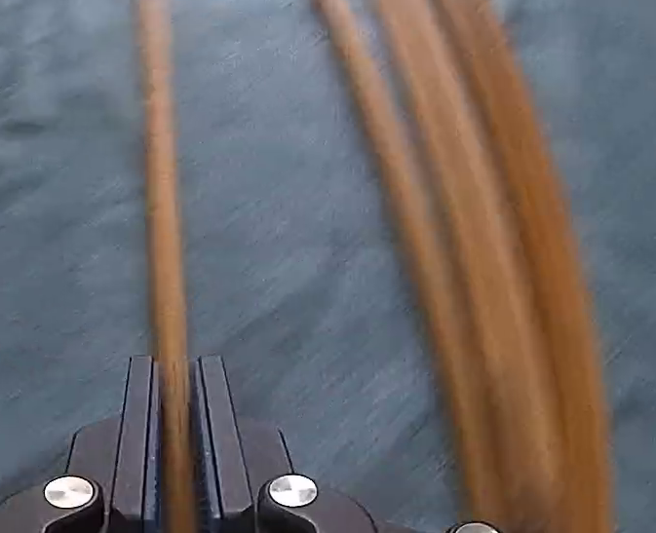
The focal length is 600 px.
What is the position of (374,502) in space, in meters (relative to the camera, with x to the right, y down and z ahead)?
(0.012, 0.048, 0.116)

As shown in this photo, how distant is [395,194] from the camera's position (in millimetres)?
153

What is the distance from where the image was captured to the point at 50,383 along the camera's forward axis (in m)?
0.127

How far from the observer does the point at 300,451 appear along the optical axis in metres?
0.121

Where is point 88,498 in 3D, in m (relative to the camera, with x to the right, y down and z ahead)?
(-0.031, 0.033, 0.073)

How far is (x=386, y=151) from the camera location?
15.7cm

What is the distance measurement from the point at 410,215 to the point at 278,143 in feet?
0.142

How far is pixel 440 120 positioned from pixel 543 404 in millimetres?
81

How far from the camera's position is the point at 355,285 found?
5.55 inches

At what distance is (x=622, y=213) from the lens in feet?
0.491

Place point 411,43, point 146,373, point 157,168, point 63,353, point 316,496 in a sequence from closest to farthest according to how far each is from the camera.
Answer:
point 316,496 → point 146,373 → point 63,353 → point 157,168 → point 411,43

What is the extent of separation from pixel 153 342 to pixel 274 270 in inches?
1.31

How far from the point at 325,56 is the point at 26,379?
0.129m

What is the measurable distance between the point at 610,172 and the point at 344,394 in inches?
3.86

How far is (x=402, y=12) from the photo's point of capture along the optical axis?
18.8 centimetres

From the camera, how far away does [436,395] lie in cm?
12.8

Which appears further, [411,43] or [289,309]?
[411,43]

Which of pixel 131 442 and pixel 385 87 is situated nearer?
pixel 131 442

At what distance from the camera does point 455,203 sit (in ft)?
0.487

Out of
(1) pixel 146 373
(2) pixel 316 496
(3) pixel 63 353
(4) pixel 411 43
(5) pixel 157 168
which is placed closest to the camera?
(2) pixel 316 496

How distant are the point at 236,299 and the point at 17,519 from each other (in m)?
0.080

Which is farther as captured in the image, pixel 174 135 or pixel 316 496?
pixel 174 135

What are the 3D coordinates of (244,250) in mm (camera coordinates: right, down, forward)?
(-20, -4, 145)
